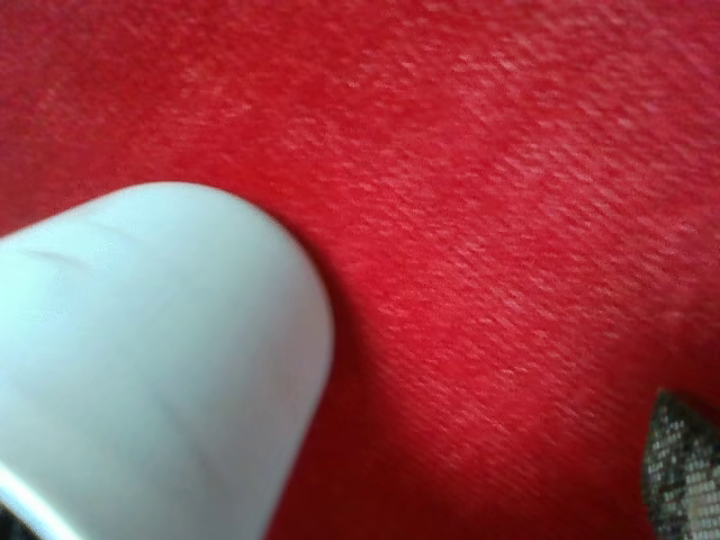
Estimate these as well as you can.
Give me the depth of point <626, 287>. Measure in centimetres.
15.7 centimetres

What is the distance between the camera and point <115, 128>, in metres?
0.167 metres

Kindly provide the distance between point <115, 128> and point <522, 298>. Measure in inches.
4.2 inches

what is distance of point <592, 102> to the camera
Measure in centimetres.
14.5 centimetres

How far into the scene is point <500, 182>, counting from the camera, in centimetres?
15.4 centimetres

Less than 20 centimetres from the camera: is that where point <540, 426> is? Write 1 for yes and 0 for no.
1

